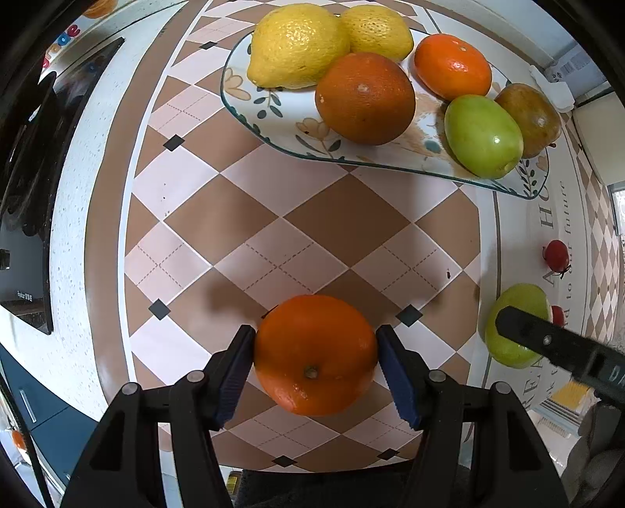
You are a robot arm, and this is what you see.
[request] depth from camera for point (261, 375)
I need it in millimetres. No need to be exact. Don't use digits.
[reply] one hundred two millimetres
[request] Tell me the distance between point (383, 102) and point (428, 274). I need it in millimetres. No need to be exact. Don't use digits.
[reply] one hundred eight millimetres
[request] Give me the depth of point (177, 436). I need it in millimetres. No need to be exact. Don't use digits.
[reply] forty-three millimetres
[request] Quick one: point (274, 270) or point (383, 102), which is farther out from the camera?
[reply] point (274, 270)
[request] Given point (487, 372) and point (500, 298), return the one farther from the camera.
[reply] point (487, 372)
[request] depth from camera for point (428, 274)
I need it in millimetres. No need to be exact. Don't use digits.
[reply] one hundred forty-five millimetres
